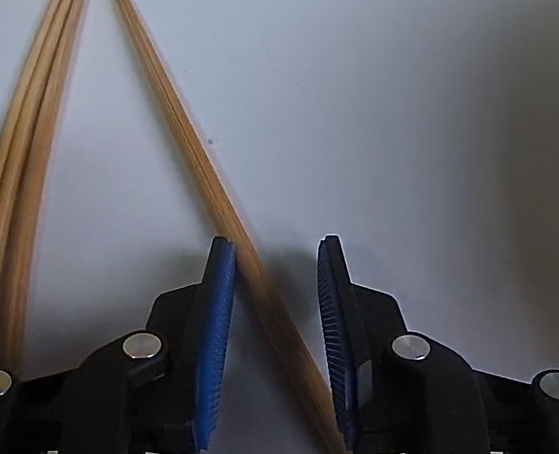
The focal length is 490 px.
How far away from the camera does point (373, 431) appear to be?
0.236ft

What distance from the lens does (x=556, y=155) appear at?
0.146 meters

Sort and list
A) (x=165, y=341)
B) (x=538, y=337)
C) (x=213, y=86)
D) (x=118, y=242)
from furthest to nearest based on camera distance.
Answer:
1. (x=213, y=86)
2. (x=118, y=242)
3. (x=538, y=337)
4. (x=165, y=341)

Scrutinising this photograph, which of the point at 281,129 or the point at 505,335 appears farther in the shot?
the point at 281,129

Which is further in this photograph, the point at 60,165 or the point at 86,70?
the point at 86,70

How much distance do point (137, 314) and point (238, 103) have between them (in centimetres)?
8.0

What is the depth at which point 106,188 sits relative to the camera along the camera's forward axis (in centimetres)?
15.1

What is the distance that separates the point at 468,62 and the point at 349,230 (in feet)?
0.285

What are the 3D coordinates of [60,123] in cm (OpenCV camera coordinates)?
(-8.2, -3.6, 16.5)

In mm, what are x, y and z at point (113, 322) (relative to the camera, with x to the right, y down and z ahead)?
(-46, 28, 130)

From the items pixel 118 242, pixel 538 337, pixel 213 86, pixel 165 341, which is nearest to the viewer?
pixel 165 341

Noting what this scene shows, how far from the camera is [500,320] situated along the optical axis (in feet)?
0.404

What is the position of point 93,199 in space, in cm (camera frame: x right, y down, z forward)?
(-6.0, -0.7, 14.9)

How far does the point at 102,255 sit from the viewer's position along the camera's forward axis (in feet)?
0.458

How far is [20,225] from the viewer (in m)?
0.143

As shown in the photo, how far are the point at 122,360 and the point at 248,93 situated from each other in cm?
11.6

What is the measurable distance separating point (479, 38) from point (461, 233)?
0.092m

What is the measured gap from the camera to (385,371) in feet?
0.263

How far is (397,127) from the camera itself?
155 millimetres

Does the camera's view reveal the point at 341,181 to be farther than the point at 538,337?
Yes

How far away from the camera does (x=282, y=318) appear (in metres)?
0.128

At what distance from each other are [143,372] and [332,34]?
5.92 inches

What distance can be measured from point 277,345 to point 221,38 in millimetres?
123
